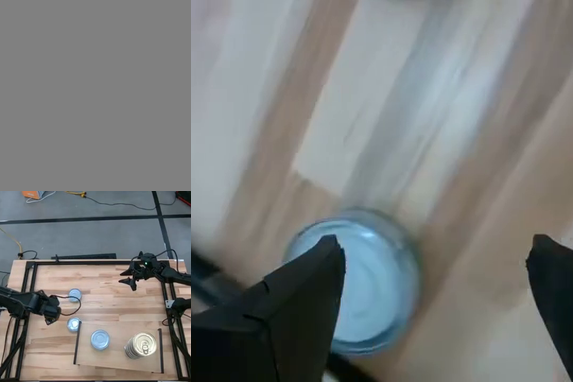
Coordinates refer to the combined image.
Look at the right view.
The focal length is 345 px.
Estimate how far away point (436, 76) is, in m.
0.208
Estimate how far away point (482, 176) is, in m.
0.210
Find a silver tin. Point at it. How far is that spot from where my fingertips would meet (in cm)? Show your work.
Where the fingertips would meet: pixel (435, 254), depth ~ 11.0 cm
Silver tin: pixel (352, 278), depth ~ 21.0 cm
Forward = object depth - fingertip depth = 21.0 - 11.0 = 10.0 cm
Right of the fingertips ~ -4.1 cm
Down from the fingertips ~ 3.2 cm
Distance = sqrt(forward**2 + right**2 + down**2) = sqrt(10.0**2 + (-4.1)**2 + 3.2**2) = 11.3 cm
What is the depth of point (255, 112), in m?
0.246
